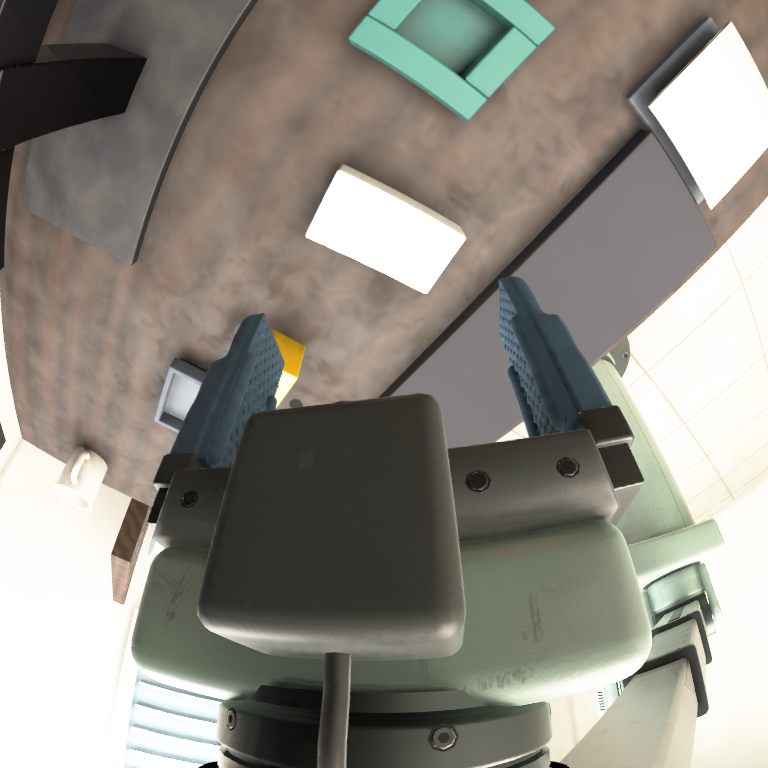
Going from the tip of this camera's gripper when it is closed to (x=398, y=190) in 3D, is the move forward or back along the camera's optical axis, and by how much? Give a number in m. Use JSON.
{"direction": "forward", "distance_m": 0.121}

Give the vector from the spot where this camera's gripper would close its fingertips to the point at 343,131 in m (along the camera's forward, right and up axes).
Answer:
(0.088, -0.030, 0.164)

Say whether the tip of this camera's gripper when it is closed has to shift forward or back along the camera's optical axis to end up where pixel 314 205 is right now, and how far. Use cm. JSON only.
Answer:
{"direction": "forward", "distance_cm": 12.9}

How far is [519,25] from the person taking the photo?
0.162 m

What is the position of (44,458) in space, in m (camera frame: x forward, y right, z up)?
(1.623, -2.014, -0.442)

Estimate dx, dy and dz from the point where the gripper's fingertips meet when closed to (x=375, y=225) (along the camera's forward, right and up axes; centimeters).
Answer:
(11.5, -0.6, 9.3)

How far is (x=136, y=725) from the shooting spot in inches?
41.55

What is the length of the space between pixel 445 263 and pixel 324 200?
0.348 ft

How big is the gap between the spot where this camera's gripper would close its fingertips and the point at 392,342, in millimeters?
224

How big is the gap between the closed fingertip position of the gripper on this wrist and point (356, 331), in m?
0.218

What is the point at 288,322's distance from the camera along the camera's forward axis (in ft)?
1.190

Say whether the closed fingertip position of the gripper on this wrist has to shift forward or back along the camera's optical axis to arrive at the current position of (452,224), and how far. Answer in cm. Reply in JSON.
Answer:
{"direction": "forward", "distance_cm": 12.9}

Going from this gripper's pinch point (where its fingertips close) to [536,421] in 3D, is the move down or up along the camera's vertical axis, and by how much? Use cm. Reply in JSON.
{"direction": "down", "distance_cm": 3.7}

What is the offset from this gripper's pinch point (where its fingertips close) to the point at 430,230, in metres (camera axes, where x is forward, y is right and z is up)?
(0.117, 0.035, 0.090)

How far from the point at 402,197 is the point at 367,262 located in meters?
0.058

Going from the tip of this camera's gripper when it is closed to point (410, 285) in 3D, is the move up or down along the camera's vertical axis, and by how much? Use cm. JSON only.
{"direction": "up", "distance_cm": 5.5}

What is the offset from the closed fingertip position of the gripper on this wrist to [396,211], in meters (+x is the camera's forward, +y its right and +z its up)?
(0.107, 0.009, 0.101)

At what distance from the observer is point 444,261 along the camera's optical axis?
0.291m

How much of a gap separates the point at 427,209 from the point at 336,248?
0.078 metres

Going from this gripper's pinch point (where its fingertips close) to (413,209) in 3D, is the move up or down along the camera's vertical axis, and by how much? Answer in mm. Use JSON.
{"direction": "up", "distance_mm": 103}
